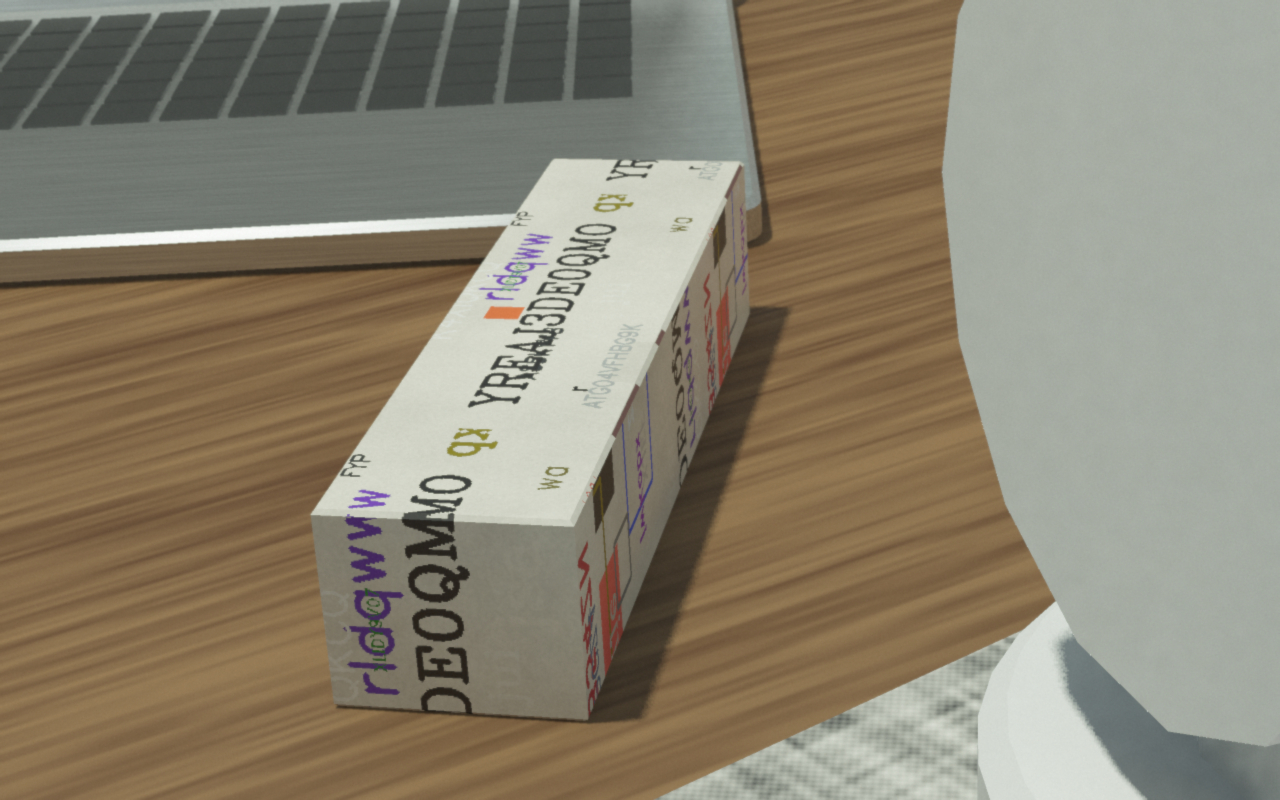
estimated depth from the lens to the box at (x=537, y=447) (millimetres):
408
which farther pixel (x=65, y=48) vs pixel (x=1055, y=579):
pixel (x=65, y=48)
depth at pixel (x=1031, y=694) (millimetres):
333
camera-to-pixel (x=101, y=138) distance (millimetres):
657
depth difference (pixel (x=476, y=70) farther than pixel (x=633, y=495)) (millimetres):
265
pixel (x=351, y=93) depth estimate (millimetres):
679
